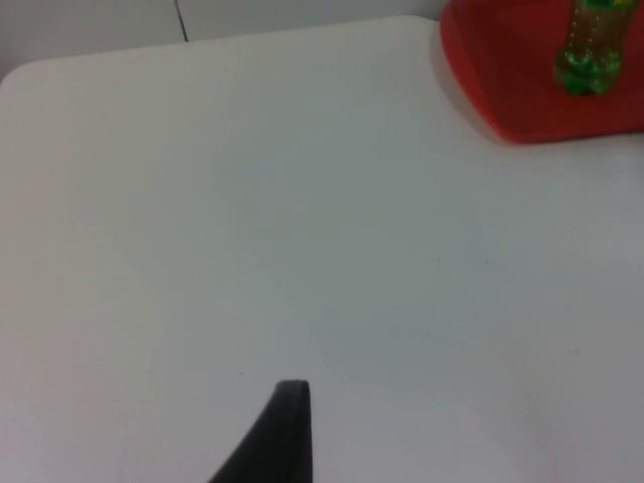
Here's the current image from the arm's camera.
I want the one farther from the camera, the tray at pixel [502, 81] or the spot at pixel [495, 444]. The tray at pixel [502, 81]
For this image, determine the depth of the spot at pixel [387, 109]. 24.9 inches
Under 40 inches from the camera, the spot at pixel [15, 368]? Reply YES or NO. YES
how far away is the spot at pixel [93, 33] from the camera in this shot 28.2 inches
